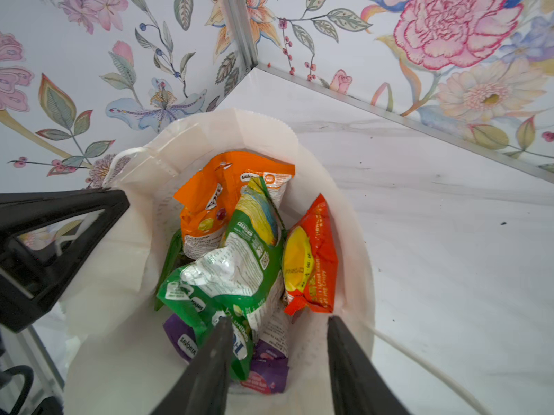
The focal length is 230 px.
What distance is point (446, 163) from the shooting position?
43.0cm

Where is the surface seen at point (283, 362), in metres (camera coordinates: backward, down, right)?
(-0.216, 0.131, 0.006)

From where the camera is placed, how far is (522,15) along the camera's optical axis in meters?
0.298

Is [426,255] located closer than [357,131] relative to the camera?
Yes

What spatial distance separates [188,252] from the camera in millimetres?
209

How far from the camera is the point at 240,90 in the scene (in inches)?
23.46

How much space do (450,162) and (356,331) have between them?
409 millimetres

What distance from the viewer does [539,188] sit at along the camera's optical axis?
387 mm

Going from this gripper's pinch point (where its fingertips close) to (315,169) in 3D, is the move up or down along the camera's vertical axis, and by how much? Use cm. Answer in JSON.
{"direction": "up", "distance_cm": 7.8}

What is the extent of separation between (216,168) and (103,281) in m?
0.115

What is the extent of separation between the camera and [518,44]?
0.321m

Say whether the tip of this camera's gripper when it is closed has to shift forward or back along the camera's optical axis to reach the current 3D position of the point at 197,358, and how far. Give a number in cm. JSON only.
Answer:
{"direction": "back", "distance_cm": 2.4}

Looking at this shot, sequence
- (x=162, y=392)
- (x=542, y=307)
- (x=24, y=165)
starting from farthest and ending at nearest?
(x=24, y=165), (x=542, y=307), (x=162, y=392)

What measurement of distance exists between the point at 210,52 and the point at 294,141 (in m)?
0.504

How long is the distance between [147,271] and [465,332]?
40.9 cm

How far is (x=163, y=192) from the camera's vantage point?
0.646 feet

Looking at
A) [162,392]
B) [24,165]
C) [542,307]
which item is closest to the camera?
[162,392]

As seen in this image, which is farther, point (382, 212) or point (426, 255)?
point (382, 212)

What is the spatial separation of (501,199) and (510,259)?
9.7 centimetres

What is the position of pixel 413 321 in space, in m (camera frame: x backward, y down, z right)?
(-0.343, 0.153, 0.200)

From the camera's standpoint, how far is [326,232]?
0.651 ft

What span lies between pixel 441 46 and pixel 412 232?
0.291 meters

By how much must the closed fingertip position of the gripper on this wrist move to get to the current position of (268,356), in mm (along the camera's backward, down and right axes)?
(-120, 79, -9)

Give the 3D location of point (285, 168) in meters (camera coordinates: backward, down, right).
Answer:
(-0.216, -0.034, 0.008)

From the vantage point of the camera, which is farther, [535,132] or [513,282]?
[535,132]

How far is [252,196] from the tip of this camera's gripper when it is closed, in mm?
135

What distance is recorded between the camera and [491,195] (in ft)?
1.294
